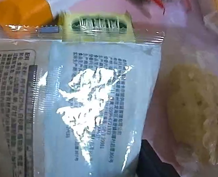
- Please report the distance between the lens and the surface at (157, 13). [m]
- About 0.207 metres.
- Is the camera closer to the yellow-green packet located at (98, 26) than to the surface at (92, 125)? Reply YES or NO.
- NO
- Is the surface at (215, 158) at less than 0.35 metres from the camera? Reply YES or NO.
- YES
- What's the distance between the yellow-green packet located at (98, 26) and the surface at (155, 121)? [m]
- It comes to 0.091 metres.
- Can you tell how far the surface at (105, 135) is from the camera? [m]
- About 0.096 metres from the camera.
